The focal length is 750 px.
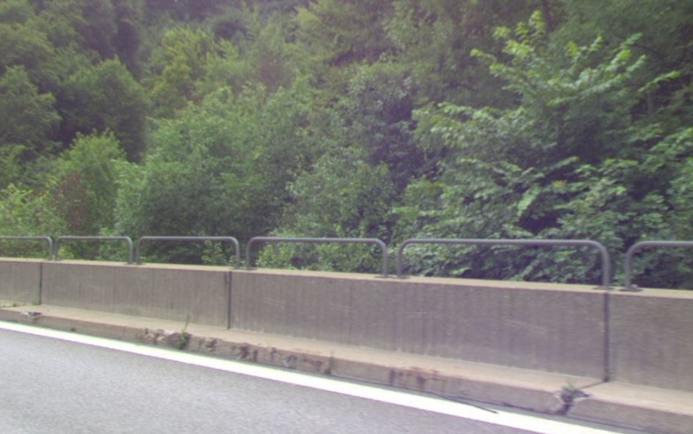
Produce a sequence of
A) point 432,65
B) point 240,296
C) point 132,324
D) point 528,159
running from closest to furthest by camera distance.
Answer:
1. point 240,296
2. point 132,324
3. point 528,159
4. point 432,65

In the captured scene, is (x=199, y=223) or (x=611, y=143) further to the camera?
(x=199, y=223)

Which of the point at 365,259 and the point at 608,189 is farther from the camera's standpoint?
the point at 365,259

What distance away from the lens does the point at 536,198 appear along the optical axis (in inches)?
461

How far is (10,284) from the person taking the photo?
1360 cm

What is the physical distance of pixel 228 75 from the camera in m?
52.7

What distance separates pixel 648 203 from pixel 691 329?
6722mm

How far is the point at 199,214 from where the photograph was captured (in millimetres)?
30068

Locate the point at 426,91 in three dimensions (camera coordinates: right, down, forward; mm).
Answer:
(2122, -3219, 19785)

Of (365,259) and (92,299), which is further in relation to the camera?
(365,259)

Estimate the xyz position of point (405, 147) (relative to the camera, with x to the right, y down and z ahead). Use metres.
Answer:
(1.53, -1.71, 19.06)

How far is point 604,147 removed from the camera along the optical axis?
13193mm

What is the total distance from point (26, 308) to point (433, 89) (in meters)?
11.1

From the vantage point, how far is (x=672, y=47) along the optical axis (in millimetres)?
15314

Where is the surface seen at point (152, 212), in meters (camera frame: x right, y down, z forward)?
(-7.60, -0.20, 30.23)

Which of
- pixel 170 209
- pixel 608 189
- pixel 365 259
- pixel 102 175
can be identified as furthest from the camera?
pixel 102 175

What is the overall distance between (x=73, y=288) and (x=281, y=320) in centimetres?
487

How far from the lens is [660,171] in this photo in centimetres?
1133

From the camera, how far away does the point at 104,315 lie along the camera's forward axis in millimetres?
11408

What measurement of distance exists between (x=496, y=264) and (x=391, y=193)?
5.26 m

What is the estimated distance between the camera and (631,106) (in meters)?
13.3

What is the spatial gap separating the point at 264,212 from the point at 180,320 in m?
20.5

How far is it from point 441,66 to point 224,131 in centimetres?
1385
